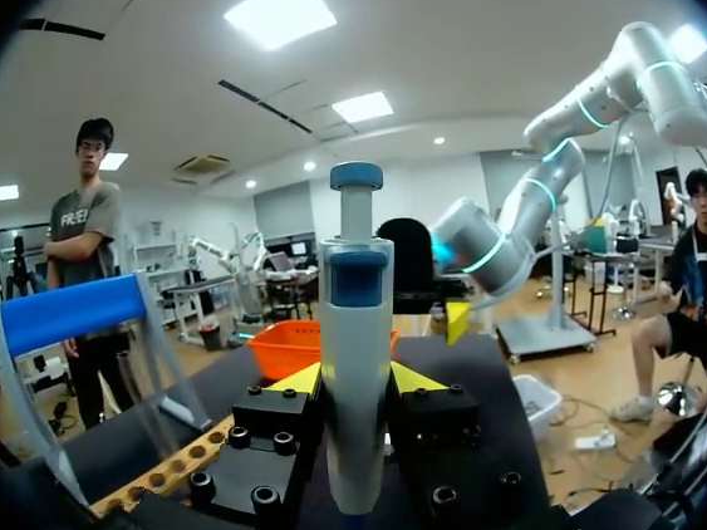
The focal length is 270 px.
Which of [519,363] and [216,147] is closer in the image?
[519,363]

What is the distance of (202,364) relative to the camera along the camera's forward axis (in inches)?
89.73

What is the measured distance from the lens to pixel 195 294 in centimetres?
278.3

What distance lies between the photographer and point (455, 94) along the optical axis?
2.541 m

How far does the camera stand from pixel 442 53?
1739 millimetres

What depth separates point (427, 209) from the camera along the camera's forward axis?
497.9cm

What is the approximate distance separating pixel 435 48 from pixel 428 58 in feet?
0.537

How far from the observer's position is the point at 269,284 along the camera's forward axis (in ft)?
7.774

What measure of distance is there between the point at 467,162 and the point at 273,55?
424.5 cm

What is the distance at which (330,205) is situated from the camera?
564.7 cm

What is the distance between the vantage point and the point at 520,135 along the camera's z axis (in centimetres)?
350.2

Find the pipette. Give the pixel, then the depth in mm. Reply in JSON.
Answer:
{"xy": [356, 366], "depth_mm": 77}

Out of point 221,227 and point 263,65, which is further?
point 221,227

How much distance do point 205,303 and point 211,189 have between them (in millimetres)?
2262

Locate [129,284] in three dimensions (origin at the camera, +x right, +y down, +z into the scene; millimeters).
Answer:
(-342, 30, 302)

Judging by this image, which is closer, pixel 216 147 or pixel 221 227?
pixel 216 147

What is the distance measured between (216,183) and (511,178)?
5.696m

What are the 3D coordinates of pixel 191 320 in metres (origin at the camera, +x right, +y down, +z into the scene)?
(-2.965, 1.026, 4.168)
